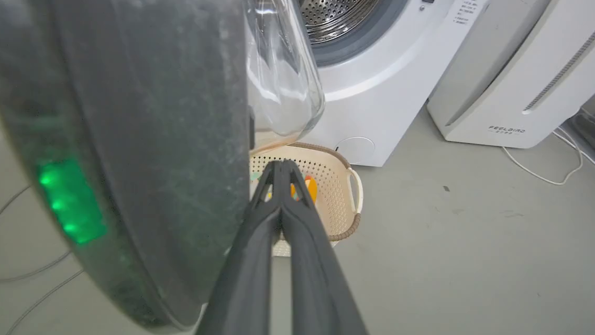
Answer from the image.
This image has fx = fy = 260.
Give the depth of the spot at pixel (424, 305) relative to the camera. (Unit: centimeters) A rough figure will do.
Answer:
Around 57 centimeters.
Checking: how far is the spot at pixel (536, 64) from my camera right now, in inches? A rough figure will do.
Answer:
27 inches from the camera.
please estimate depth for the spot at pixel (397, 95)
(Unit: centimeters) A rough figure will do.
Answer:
The depth is 58 centimeters.
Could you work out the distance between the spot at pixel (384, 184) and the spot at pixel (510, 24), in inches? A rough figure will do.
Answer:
22 inches
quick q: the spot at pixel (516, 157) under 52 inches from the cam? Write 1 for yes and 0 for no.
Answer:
1
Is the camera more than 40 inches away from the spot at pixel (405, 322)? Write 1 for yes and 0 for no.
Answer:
0
